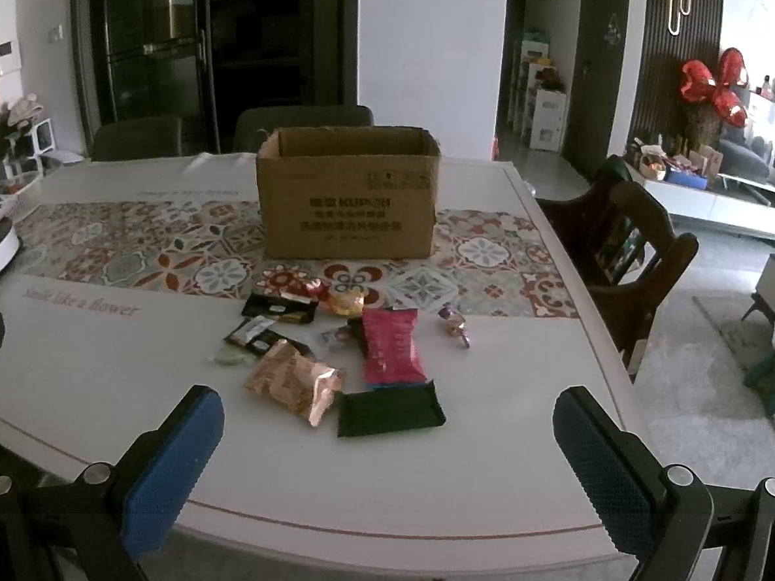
Query: Which is further into the scene, the cardboard box at (337, 191) or the red snack packet at (391, 359)?
Result: The cardboard box
Query: Would you mind estimating how wide the cardboard box at (337, 191) is?
Result: Approx. 9 inches
